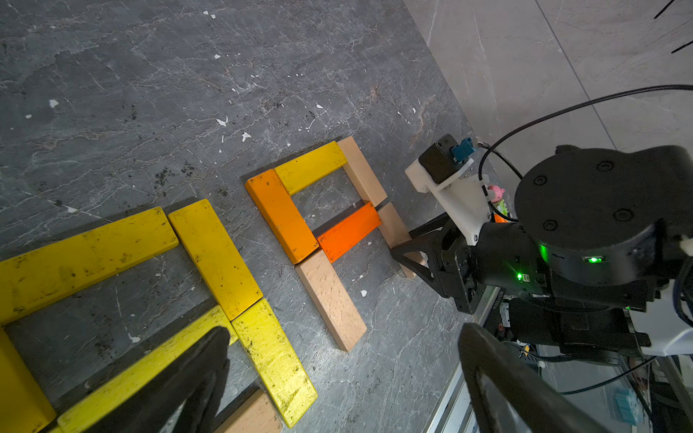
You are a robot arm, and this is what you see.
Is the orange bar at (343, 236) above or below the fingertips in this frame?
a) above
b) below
a
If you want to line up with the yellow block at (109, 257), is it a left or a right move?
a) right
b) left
b
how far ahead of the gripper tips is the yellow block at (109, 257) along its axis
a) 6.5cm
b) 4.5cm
a
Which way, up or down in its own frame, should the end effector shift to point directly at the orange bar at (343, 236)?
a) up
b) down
b
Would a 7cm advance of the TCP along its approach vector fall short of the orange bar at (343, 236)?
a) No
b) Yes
b
